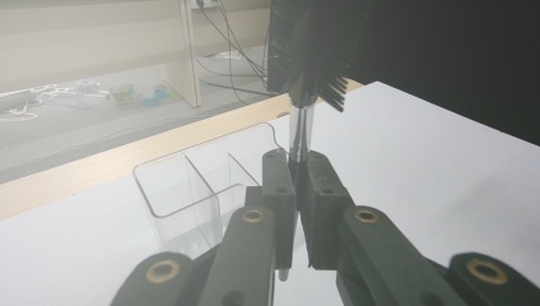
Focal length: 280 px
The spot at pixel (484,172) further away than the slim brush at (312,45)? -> Yes.
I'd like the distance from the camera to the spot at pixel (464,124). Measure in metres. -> Roughly 0.485 m from the viewpoint.
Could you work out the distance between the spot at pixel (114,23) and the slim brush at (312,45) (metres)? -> Somewhere around 1.528 m.
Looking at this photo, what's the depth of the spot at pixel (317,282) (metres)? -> Estimated at 0.247 m.
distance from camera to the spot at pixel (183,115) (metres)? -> Estimated at 1.706 m.
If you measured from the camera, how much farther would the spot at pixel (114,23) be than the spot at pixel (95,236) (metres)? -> Something like 1.012 m.
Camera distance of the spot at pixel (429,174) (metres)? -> Its depth is about 0.374 m.
